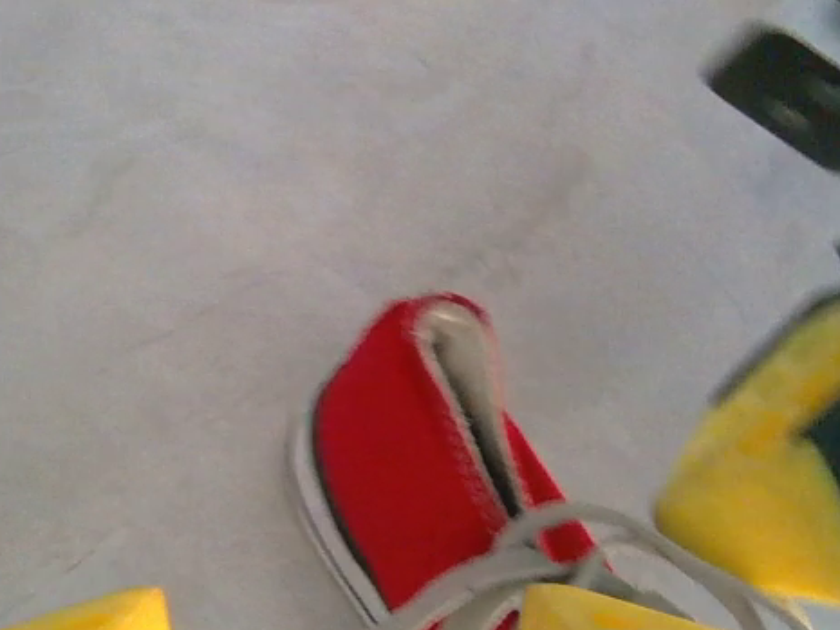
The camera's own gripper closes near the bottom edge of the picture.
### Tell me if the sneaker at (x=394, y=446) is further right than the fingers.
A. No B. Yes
B

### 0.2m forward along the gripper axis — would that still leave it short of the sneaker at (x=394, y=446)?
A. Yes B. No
B

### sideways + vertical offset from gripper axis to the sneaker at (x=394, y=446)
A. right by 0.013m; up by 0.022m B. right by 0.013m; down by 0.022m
B

